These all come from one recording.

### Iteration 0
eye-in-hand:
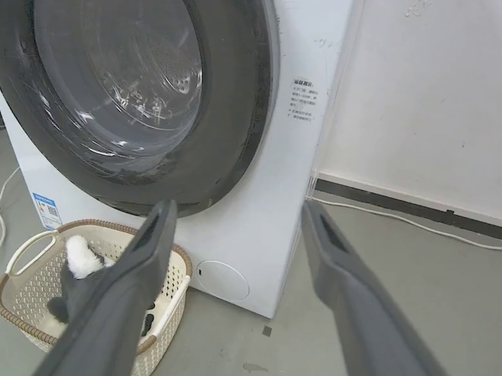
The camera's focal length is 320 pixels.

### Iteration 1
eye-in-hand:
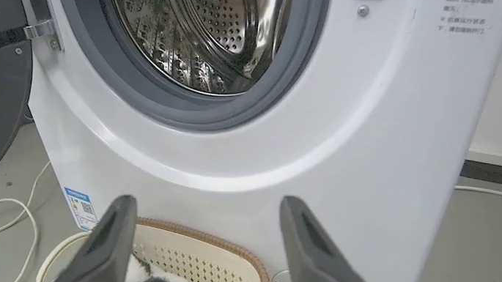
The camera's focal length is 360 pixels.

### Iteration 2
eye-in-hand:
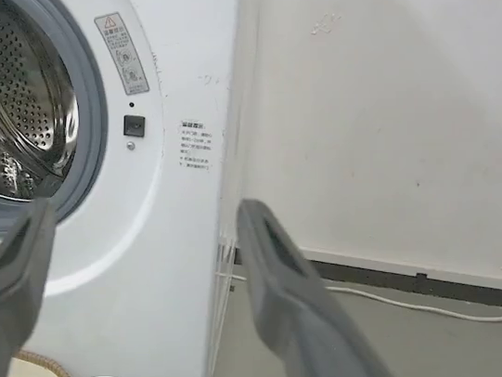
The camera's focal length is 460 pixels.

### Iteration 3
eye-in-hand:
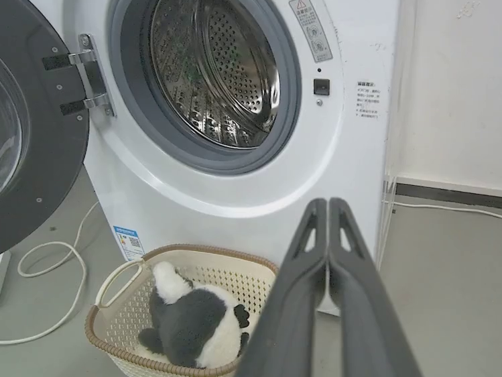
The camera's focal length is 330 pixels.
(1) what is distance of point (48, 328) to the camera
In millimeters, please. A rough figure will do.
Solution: 786
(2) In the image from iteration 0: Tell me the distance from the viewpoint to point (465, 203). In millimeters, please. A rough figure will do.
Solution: 926
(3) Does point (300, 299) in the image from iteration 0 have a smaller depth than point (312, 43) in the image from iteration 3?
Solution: Nope.
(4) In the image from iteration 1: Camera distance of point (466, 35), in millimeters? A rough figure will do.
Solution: 286
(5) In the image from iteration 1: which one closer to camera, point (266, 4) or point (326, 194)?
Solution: point (326, 194)
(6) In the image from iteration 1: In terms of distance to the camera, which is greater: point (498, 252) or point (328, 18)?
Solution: point (498, 252)
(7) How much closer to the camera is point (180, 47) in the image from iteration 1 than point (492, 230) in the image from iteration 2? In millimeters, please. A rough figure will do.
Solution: 357
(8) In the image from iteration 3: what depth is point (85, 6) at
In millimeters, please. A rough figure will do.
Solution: 573
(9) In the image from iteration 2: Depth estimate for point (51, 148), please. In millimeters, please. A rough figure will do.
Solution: 865
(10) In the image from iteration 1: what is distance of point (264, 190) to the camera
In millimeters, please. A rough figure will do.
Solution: 432
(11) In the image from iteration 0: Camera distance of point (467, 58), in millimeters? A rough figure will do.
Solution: 750
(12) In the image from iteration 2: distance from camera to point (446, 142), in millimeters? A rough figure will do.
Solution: 981
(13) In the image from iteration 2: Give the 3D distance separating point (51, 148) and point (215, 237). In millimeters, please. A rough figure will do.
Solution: 546
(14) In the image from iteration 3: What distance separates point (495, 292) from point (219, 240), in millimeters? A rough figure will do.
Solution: 621
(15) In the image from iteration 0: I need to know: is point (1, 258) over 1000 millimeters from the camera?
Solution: Nope.
